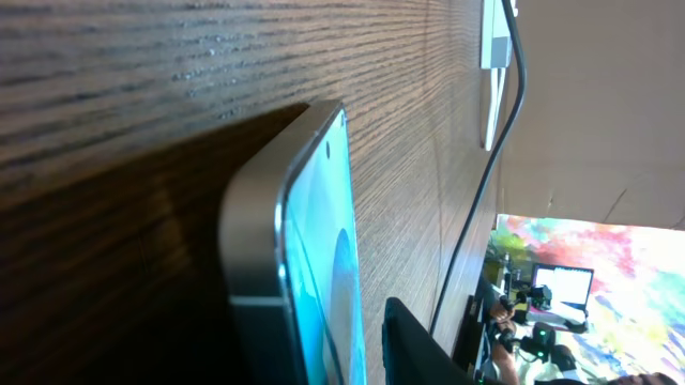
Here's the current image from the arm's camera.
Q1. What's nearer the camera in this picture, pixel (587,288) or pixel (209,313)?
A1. pixel (209,313)

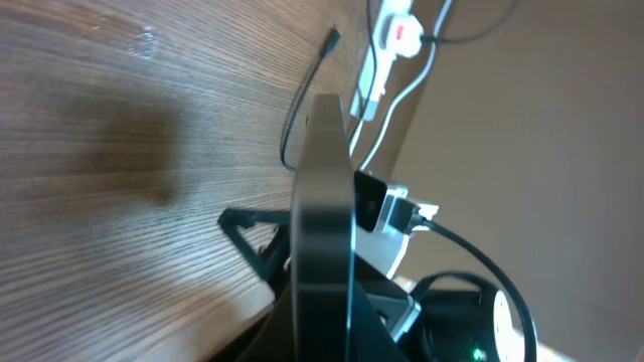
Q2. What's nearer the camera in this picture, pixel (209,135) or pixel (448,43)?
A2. pixel (209,135)

